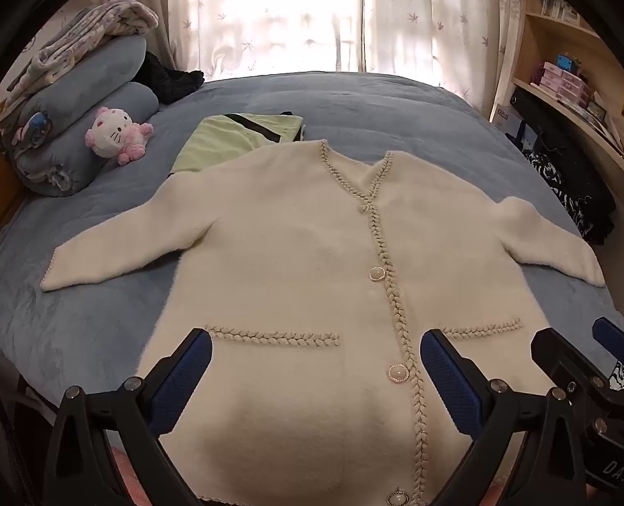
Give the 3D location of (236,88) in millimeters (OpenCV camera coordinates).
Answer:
(-319, -706, 881)

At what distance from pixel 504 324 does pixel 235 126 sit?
2.200 ft

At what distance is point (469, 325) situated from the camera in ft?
0.867

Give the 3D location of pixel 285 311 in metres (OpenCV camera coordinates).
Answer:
(-0.030, 0.066, 0.280)

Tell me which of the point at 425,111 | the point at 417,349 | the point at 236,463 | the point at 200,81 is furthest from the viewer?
the point at 200,81

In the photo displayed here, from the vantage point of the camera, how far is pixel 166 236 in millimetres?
346

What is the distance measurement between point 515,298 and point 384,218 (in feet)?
0.801

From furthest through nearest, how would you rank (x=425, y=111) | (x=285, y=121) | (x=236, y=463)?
(x=425, y=111)
(x=285, y=121)
(x=236, y=463)

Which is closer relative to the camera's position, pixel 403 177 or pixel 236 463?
pixel 236 463

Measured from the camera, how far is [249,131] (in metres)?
0.544

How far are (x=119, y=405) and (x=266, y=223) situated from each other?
328 millimetres

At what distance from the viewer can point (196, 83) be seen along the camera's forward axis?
3.013ft

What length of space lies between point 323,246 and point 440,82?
4.551 feet

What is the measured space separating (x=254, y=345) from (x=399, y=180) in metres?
0.372

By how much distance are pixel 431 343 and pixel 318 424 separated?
159 millimetres

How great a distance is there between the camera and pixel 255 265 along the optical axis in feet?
1.057

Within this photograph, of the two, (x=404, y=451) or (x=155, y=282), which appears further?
(x=155, y=282)

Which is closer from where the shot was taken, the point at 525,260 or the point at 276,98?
the point at 525,260

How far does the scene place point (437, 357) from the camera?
3.61 inches

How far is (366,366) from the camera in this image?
0.768ft

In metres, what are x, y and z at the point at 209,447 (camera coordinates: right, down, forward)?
(-0.098, 0.184, 0.173)

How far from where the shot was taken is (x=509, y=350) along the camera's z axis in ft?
0.765

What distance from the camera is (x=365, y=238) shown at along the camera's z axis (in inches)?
13.83
